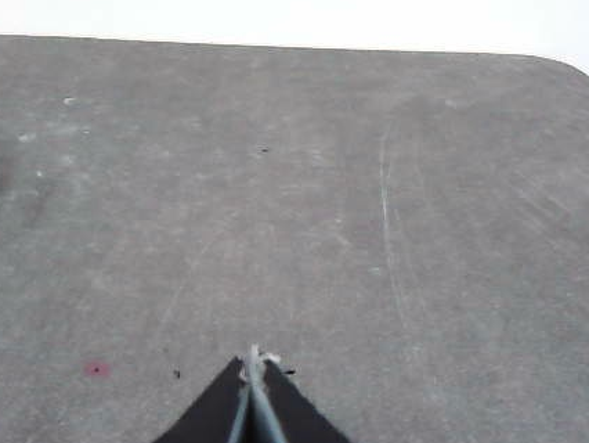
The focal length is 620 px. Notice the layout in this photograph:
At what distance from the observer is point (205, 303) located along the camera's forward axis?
1.082 ft

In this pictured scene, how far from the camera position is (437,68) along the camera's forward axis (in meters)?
0.722

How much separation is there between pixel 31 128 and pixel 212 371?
0.310 m

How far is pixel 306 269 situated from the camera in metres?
0.365

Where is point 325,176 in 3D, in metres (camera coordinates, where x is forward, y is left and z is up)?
(0.471, -0.023, 0.034)

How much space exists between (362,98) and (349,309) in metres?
0.331

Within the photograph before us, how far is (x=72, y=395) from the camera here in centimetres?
26.7

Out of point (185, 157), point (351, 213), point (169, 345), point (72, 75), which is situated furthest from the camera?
point (72, 75)

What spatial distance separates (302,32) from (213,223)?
40.1 centimetres

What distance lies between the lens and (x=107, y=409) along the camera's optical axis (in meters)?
0.263

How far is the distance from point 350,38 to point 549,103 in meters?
0.231

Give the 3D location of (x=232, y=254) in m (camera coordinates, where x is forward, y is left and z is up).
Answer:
(0.372, 0.037, -0.020)

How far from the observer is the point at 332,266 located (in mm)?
371

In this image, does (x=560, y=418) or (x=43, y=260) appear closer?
(x=560, y=418)

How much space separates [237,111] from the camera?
0.564 metres

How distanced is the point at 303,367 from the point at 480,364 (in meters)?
0.088

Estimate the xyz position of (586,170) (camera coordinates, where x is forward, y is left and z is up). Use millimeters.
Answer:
(518, -233, 40)

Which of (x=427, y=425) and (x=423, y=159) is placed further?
(x=423, y=159)

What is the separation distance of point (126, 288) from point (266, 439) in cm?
24.6

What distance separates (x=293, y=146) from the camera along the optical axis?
512mm

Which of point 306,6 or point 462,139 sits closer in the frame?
point 462,139

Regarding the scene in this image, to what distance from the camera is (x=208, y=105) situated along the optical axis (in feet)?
1.875

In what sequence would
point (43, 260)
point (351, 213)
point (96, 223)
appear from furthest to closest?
point (351, 213), point (96, 223), point (43, 260)
